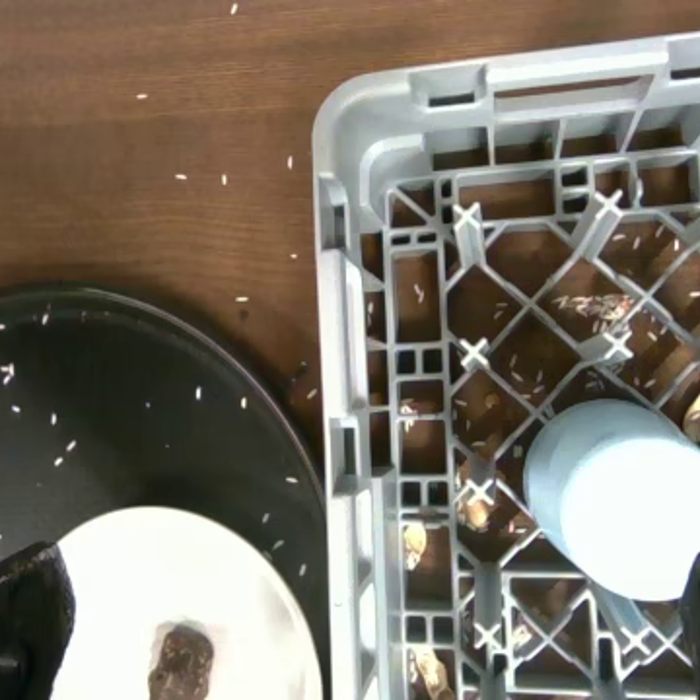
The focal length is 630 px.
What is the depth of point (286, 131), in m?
0.364
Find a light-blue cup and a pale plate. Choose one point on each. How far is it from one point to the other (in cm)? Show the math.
Light-blue cup: pixel (630, 496), depth: about 21.1 cm
Pale plate: pixel (164, 570), depth: about 35.4 cm
Gap in the image plane: about 21.6 cm
Depth gap = 35.4 - 21.1 = 14.3 cm
Total distance = sqrt(gap in the image plane^2 + depth gap^2) = sqrt(21.6^2 + 14.3^2) = 25.9 cm
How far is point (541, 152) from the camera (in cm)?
32.2
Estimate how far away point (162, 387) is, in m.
0.363
